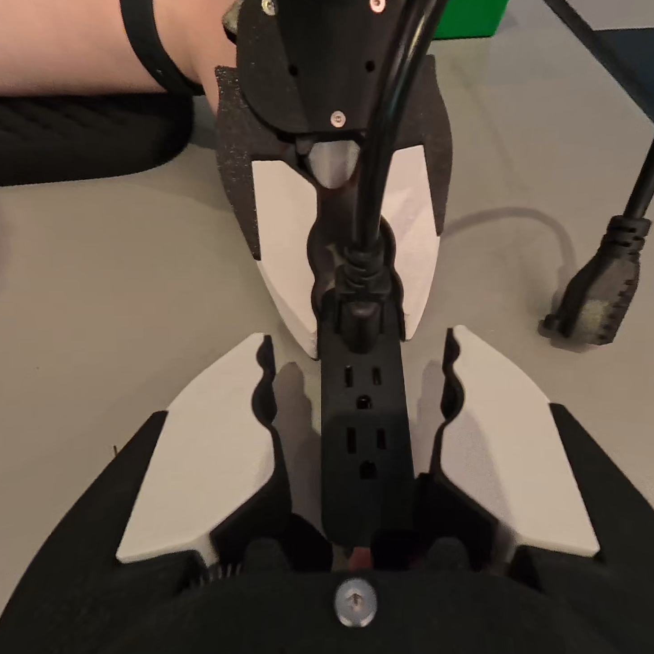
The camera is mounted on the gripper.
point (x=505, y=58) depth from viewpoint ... 341mm
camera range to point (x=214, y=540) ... 62mm
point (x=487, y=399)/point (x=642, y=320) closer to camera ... point (x=487, y=399)
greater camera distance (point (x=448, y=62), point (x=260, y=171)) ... point (x=448, y=62)
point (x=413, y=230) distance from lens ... 171mm
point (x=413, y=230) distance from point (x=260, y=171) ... 72mm
